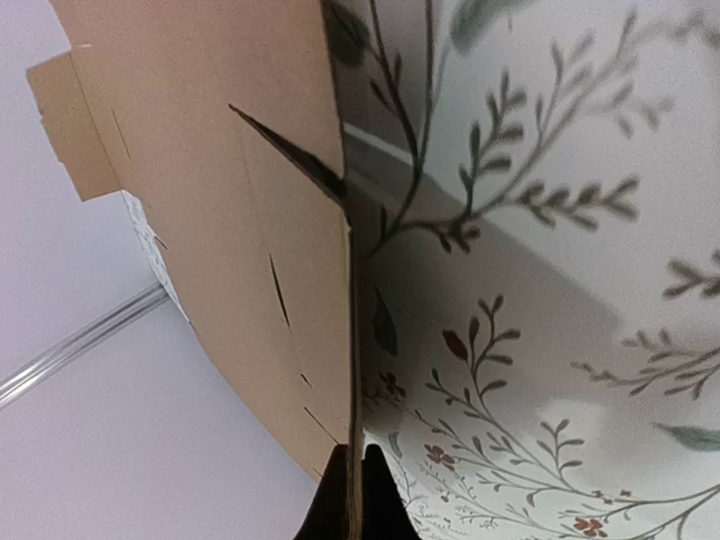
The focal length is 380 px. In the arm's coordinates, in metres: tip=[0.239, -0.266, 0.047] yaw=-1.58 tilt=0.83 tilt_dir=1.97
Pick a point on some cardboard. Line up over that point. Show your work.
Cardboard: at (138, 118)
Going straight down, the gripper lands at: (458, 363)
Offset right in the image ≈ -0.211 m
Offset up in the image ≈ 0.038 m
Image right, in the arm's axes = (cos(yaw), sin(yaw)) = (cos(-1.58), sin(-1.58)) = (-0.009, -1.000)
Image up, in the arm's axes = (-sin(yaw), cos(yaw)) = (1.000, -0.009)
Move = offset right · image right + offset up · image up = -0.211 · (-0.009, -1.000) + 0.038 · (1.000, -0.009) = (0.040, 0.211) m
Goal = tip + move = (0.239, -0.266) + (0.040, 0.211) = (0.279, -0.055) m
Length of the move = √(0.040² + 0.211²) = 0.215 m
Already lined up (within 0.02 m)? 0.215 ≥ 0.02, so no
